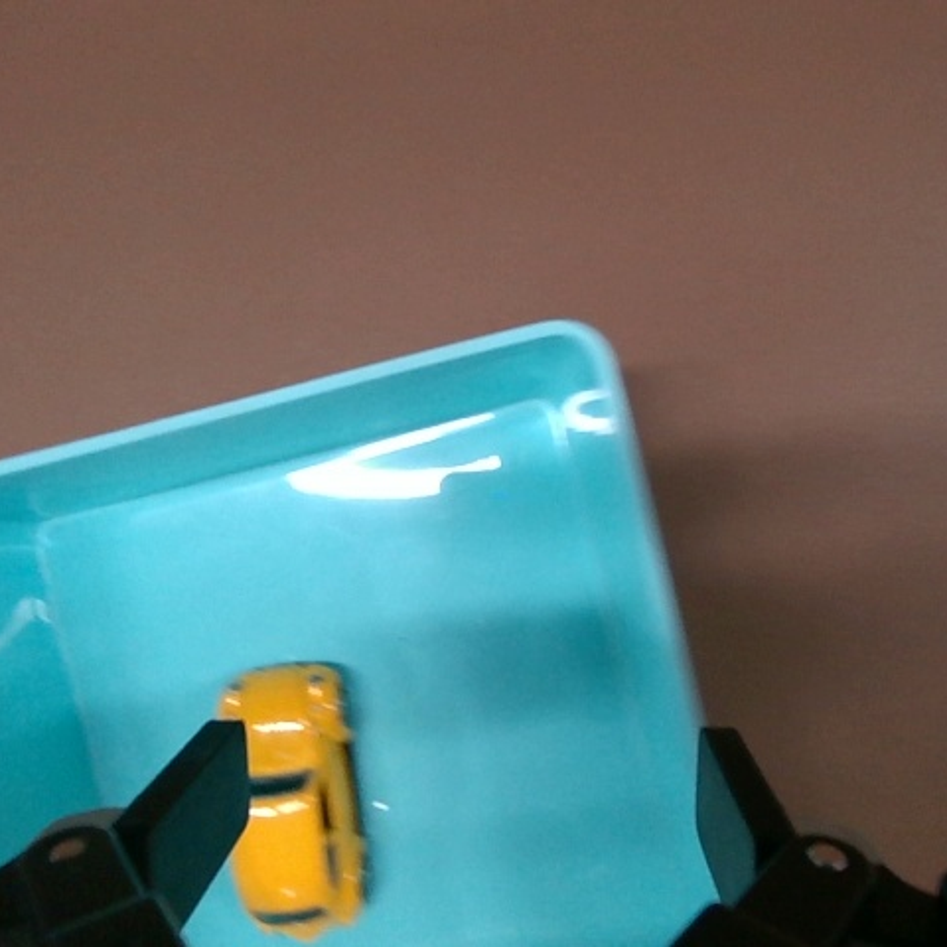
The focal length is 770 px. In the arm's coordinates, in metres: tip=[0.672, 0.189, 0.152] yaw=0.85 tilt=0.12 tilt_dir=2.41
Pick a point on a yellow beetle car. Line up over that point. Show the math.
Yellow beetle car: pixel (300, 849)
Going straight down, the gripper lands at: (499, 646)
Error right in the image ≈ -0.073 m
Error up in the image ≈ -0.065 m
Image right, in the arm's axes = (cos(yaw), sin(yaw)) = (cos(0.85), sin(0.85)) = (0.660, 0.751)
Image up, in the arm's axes = (-sin(yaw), cos(yaw)) = (-0.751, 0.660)
Move = error right * image right + error up * image up = -0.073 * (0.660, 0.751) + (-0.065) * (-0.751, 0.660) = (0.001, -0.098) m
Goal = tip + move = (0.672, 0.189) + (0.001, -0.098) = (0.673, 0.091) m
Distance to move = sqrt(0.001^2 + (-0.098)^2) = 0.098 m
Lined up already (within 0.02 m)? 0.098 >= 0.02, so no
